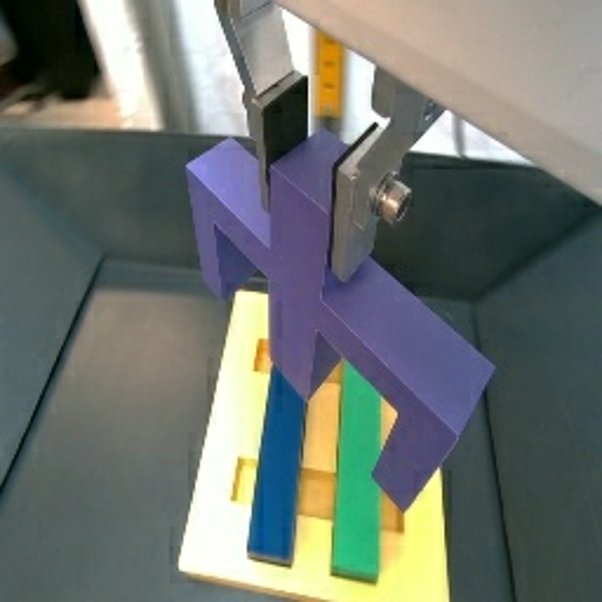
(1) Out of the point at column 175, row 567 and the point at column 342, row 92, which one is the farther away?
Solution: the point at column 342, row 92
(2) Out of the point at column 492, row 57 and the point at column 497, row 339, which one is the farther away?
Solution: the point at column 497, row 339
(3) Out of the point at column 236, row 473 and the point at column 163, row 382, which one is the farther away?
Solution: the point at column 163, row 382
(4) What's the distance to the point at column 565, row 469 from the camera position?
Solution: 34.2 cm
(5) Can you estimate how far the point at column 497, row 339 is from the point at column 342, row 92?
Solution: 29.3 cm
